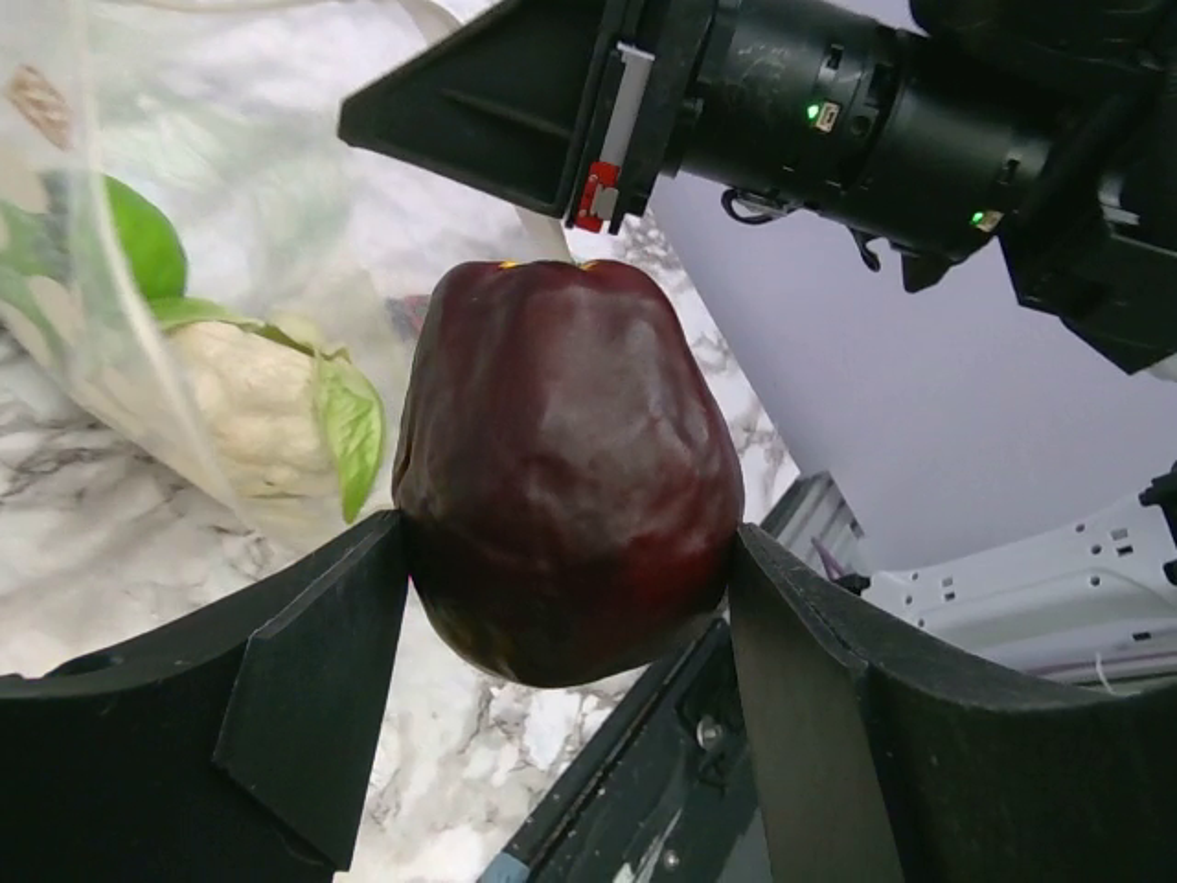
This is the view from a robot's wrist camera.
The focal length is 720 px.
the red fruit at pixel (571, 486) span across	3 in
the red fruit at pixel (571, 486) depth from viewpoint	5 in
